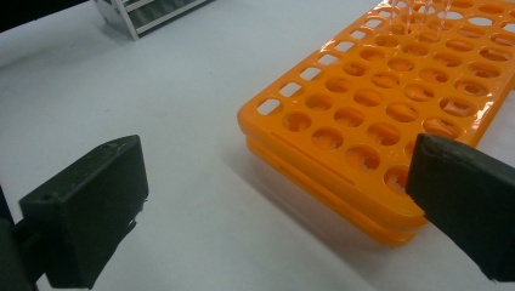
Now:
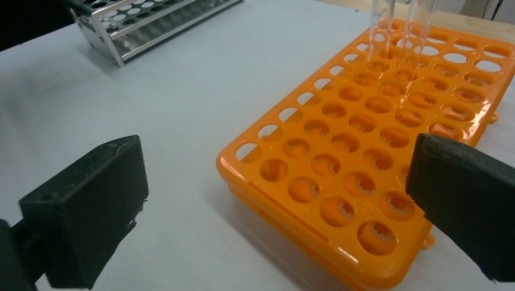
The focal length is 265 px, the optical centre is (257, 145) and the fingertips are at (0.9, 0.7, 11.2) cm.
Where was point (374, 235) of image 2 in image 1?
[396, 187]
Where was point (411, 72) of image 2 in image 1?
[434, 34]
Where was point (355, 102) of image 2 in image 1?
[377, 62]
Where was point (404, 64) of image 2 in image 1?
[427, 28]
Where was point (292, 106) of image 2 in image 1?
[313, 65]
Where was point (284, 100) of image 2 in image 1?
[305, 60]
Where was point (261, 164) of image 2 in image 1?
[283, 116]
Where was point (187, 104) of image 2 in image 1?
[203, 74]
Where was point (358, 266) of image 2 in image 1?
[385, 204]
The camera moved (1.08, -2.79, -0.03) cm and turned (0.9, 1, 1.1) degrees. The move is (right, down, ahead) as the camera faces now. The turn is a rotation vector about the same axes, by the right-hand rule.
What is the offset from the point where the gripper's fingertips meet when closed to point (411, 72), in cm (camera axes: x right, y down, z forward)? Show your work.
In image 1: (434, 34)
Lens distortion: small
Corrected for the turn = (434, 34) rotated by (-0.9, -1, -1.1) degrees = (424, 37)
Disparity in y = 37 − 72 = -35 px
Pixels from centre = 37 − 145 = -108 px
Depth = (focal length × move down − pixels from centre × move ahead) / disparity = (265 × (-2.79) − (-108) × (-0.03)) / (-35) = (-739.35 − 3.24) / (-35) = -742.59 / (-35) = 21.2 cm
Right of the camera ≈ 12.5 cm
Down from the camera ≈ -5.9 cm
Offset = (right, down, depth) − fingertips = (12.5, -5.9, 21.2) − (0.9, 0.7, 11.2) = (11.6, -6.6, 10.0) cm
Between the fingers? no
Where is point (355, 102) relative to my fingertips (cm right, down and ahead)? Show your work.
In image 1: (377, 62)
Lens distortion: small
Corrected for the turn = (377, 62) rotated by (-0.9, -1, -1.1) degrees = (369, 65)
Disparity in y = 65 − 102 = -37 px
Pixels from centre = 65 − 145 = -80 px
Depth = (focal length × move down − pixels from centre × move ahead) / disparity = (265 × (-2.79) − (-80) × (-0.03)) / (-37) = (-739.35 − 2.4) / (-37) = -741.75 / (-37) = 20.0 cm
Right of the camera = (x − centre x) × depth / focal length = (355 − 257) × 20.0 / 265 = 7.4 cm
Down from the camera = (y − centre y) × depth / focal length = (102 − 145) × 20.0 / 265 = -3.2 cm
Offset = (right, down, depth) − fingertips = (7.4, -3.2, 20.0) − (0.9, 0.7, 11.2) = (6.5, -3.9, 8.8) cm
Between the fingers? no
